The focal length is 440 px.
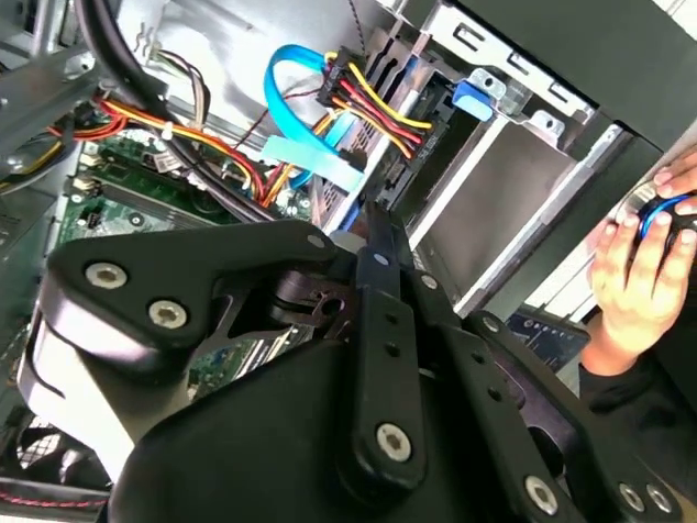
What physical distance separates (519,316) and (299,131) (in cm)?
39.1

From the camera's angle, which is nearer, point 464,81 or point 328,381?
point 328,381

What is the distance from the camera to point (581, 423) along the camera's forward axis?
3.70 inches

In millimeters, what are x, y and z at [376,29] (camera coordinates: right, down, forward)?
(19, -158, 292)

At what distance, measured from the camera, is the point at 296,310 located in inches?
4.44

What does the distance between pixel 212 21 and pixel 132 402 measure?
286 millimetres

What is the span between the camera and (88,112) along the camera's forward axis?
0.278 metres

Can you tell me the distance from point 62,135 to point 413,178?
8.44 inches

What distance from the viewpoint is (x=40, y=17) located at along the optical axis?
0.177 metres

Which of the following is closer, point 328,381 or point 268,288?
point 328,381

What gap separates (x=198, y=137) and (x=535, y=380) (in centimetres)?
20.1

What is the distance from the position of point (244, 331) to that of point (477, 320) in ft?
0.209

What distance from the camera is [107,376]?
0.071 m

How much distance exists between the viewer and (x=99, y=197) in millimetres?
327

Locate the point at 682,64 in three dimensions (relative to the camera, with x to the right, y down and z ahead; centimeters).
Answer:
(12.7, -7.5, 16.4)

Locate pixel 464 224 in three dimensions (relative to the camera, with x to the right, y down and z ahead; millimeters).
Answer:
(78, -25, 293)

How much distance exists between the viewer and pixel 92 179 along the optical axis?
0.306 metres

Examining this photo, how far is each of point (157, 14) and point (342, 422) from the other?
0.805 feet

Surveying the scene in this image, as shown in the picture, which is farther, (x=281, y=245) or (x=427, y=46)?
(x=427, y=46)

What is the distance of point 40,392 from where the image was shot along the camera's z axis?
8.1 cm

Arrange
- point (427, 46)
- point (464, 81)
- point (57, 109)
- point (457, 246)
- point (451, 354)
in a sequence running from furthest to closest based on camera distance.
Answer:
1. point (457, 246)
2. point (57, 109)
3. point (427, 46)
4. point (464, 81)
5. point (451, 354)

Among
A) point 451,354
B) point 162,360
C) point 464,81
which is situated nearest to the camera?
point 162,360

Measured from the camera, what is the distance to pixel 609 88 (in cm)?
16.6
